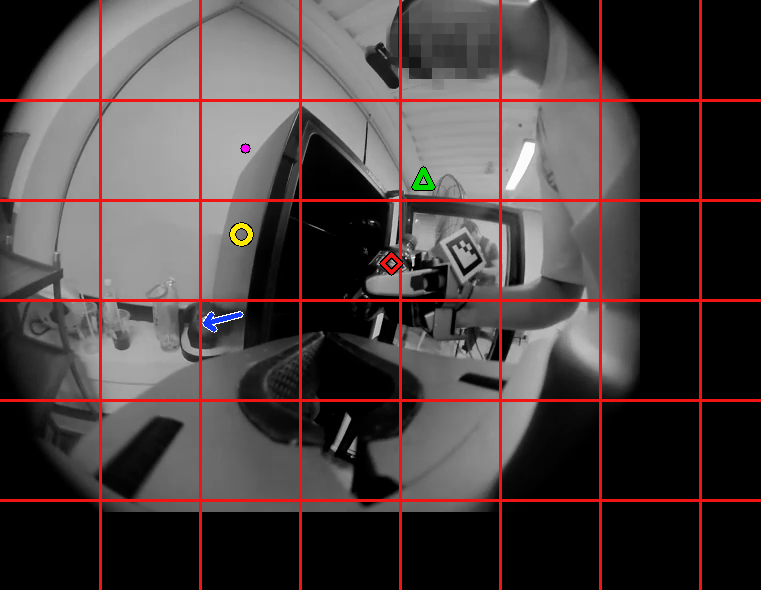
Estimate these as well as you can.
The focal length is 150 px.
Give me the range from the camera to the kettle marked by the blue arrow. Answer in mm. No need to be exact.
470 millimetres
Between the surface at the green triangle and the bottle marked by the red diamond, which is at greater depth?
the surface at the green triangle
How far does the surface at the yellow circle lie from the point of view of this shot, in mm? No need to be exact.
239 millimetres
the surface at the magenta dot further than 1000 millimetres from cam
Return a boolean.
false
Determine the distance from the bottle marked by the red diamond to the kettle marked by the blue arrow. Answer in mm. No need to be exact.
657 millimetres
